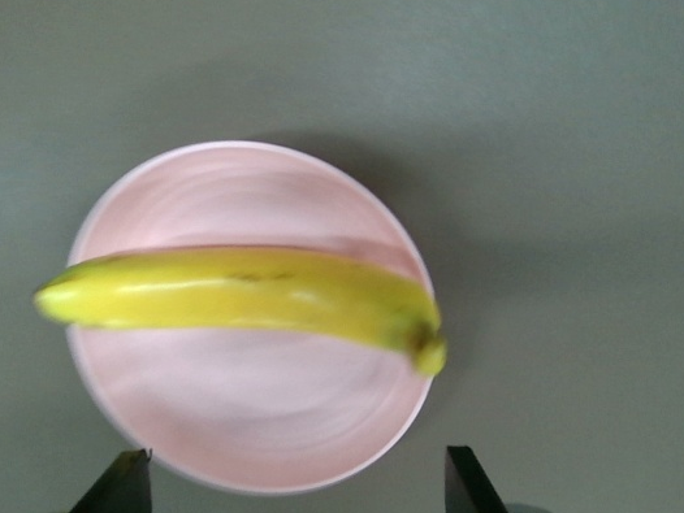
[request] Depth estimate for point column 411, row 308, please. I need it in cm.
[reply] about 22.0 centimeters
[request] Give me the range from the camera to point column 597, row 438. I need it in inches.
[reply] about 11.3 inches
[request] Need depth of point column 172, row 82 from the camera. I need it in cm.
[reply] about 25.8 centimeters
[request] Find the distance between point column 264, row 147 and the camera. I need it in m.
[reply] about 0.242 meters
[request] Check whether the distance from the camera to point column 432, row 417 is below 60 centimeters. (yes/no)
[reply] yes
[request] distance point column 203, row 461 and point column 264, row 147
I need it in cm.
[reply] about 18.8 centimeters
